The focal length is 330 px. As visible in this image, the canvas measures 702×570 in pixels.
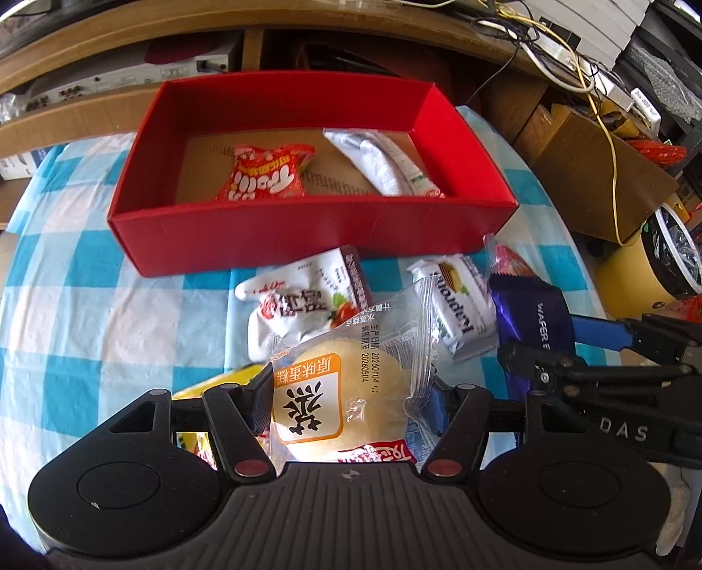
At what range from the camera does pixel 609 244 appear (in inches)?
26.94

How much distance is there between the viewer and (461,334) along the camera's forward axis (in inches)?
8.72

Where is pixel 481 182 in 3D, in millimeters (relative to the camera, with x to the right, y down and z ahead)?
(114, -97, 256)

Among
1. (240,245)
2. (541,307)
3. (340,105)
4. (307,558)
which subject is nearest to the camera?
(307,558)

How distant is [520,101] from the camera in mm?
420

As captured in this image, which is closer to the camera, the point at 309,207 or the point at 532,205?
the point at 309,207

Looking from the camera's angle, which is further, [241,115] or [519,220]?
[519,220]

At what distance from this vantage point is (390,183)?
249 mm

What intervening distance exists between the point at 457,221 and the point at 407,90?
0.599 ft

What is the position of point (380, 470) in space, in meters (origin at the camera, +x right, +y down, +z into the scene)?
(0.006, 0.035, 0.059)

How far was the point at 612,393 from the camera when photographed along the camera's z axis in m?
0.095

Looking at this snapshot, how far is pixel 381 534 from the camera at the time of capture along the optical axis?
0.043 meters

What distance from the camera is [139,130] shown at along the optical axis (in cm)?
18.7

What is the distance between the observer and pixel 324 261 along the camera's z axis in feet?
0.744

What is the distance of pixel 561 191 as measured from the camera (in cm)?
45.5

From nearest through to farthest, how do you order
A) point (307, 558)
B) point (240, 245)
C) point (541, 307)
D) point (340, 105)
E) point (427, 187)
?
point (307, 558) < point (541, 307) < point (240, 245) < point (427, 187) < point (340, 105)

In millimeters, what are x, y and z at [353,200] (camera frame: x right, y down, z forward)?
(2, -56, 189)

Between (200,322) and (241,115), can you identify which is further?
(241,115)

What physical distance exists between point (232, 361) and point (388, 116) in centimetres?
29.9

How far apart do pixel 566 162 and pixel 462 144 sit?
27.0cm

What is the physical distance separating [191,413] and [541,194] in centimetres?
41.6

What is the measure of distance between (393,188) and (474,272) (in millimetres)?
93

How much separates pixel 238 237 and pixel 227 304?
0.050 meters
